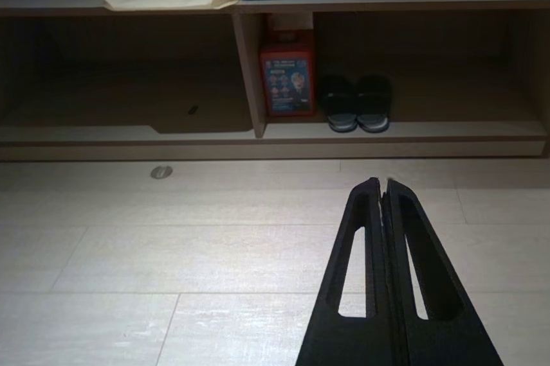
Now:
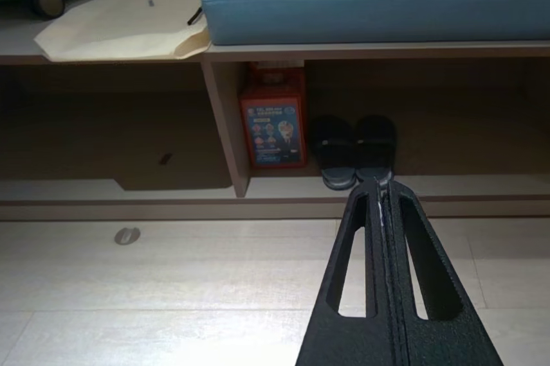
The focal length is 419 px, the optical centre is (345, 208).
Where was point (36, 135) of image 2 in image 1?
[78, 92]
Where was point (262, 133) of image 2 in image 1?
[278, 83]
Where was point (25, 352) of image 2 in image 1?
[84, 255]
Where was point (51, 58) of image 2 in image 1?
[113, 8]
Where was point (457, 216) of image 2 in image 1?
[444, 157]
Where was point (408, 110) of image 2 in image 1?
[403, 72]
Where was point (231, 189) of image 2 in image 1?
[252, 132]
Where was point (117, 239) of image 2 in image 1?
[153, 175]
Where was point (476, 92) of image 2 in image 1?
[464, 58]
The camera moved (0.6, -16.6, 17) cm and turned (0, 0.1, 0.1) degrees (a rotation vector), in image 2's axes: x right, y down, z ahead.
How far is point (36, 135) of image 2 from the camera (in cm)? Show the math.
Match in image 1: (78, 92)
Lens distortion: small
Without the rotation = (78, 92) rotated by (0, -0.1, -0.1) degrees = (77, 92)
Shift in y = 92 - 135 = -43 px
Pixels from centre = 92 - 208 = -116 px
Depth = (focal length * move down - pixels from centre * move ahead) / shift = (419 * (-16.6) - (-116) * 17) / (-43) = (-6955.4 - (-1972)) / (-43) = -4983.4 / (-43) = 115.9 cm
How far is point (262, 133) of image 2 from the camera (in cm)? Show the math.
Match in image 1: (278, 83)
Lens distortion: small
Without the rotation = (278, 83) rotated by (0, -0.1, -0.1) degrees = (277, 83)
Shift in y = 83 - 133 = -50 px
Pixels from centre = 83 - 208 = -125 px
Depth = (focal length * move down - pixels from centre * move ahead) / shift = (419 * (-16.6) - (-125) * 17) / (-50) = (-6955.4 - (-2125)) / (-50) = -4830.4 / (-50) = 96.6 cm
